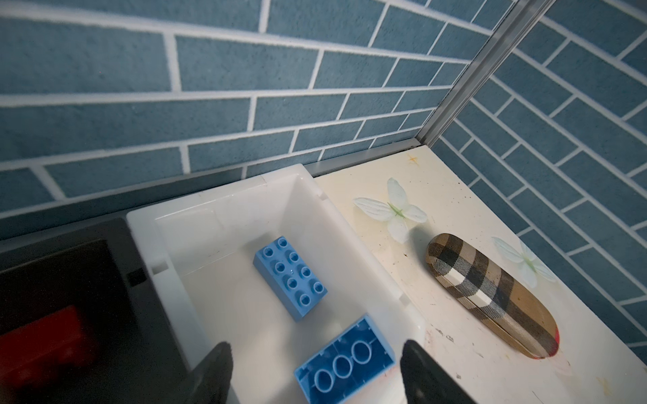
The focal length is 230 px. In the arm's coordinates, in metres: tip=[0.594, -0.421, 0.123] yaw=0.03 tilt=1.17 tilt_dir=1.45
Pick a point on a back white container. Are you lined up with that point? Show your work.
Back white container: at (213, 194)
Where the gripper would land if it went straight down: (272, 373)
Gap right in the image ≈ -0.062 m
Gap up in the image ≈ 0.080 m
Image right, in the arm's axes = (cos(yaw), sin(yaw)) = (cos(0.03), sin(0.03)) = (1.000, 0.030)
Image up, in the arm's axes = (-sin(yaw), cos(yaw)) = (-0.030, 1.000)
Move = gap right × image right + gap up × image up = -0.062 × (1.000, 0.030) + 0.080 × (-0.030, 1.000) = (-0.064, 0.078) m
New position = tip + move = (0.594, -0.421) + (-0.064, 0.078) = (0.530, -0.343) m
Length of the move = √((-0.064)² + 0.078²) = 0.101 m
Lined up (within 0.02 m)? 0.101 ≥ 0.02, so no
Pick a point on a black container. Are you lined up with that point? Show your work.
Black container: at (70, 251)
Where the gripper would land if it went straight down: (272, 373)
Gap right in the image ≈ -0.111 m
Gap up in the image ≈ 0.033 m
Image right, in the arm's axes = (cos(yaw), sin(yaw)) = (cos(0.03), sin(0.03)) = (1.000, 0.030)
Image up, in the arm's axes = (-sin(yaw), cos(yaw)) = (-0.030, 1.000)
Move = gap right × image right + gap up × image up = -0.111 × (1.000, 0.030) + 0.033 × (-0.030, 1.000) = (-0.112, 0.030) m
New position = tip + move = (0.594, -0.421) + (-0.112, 0.030) = (0.482, -0.391) m
Length of the move = √((-0.112)² + 0.030²) = 0.116 m
Lined up (within 0.02 m)? 0.116 ≥ 0.02, so no
